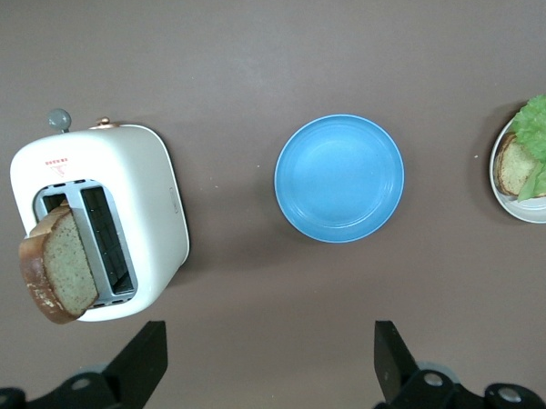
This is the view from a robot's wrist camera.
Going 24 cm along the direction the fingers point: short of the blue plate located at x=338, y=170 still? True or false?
true

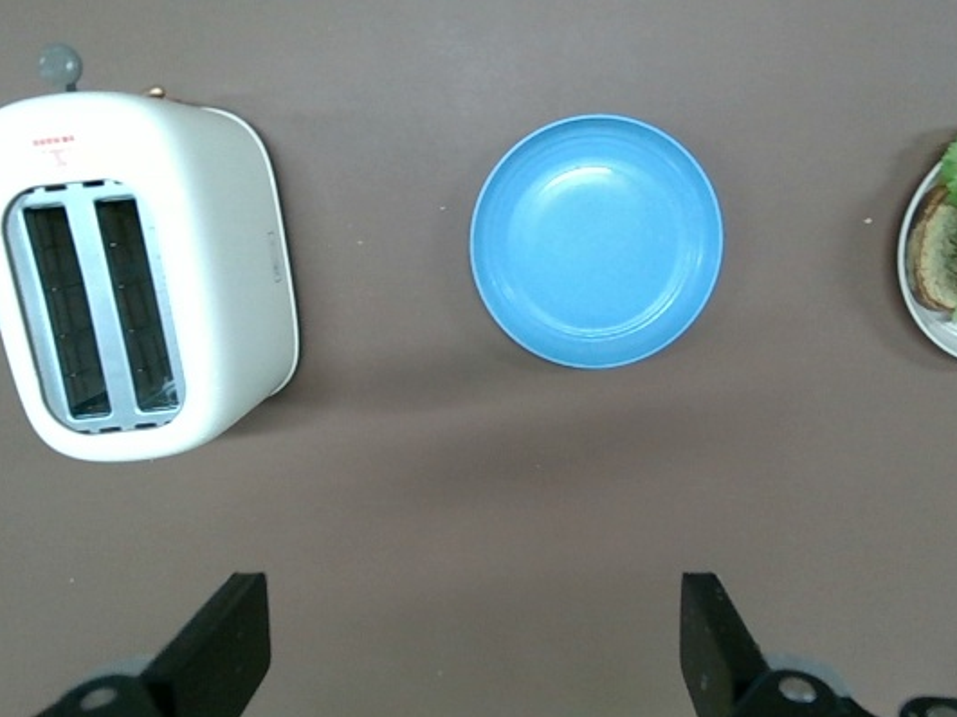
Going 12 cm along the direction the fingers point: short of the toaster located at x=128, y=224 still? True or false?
true

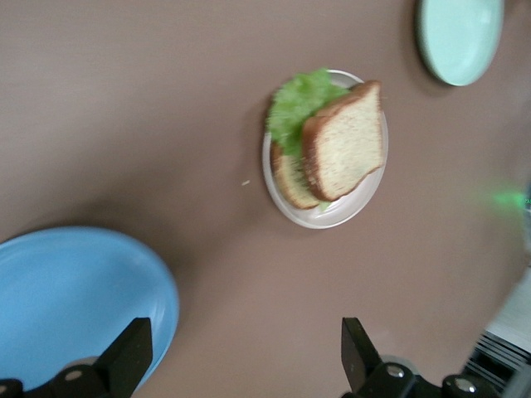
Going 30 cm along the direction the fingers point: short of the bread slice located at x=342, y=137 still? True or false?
false

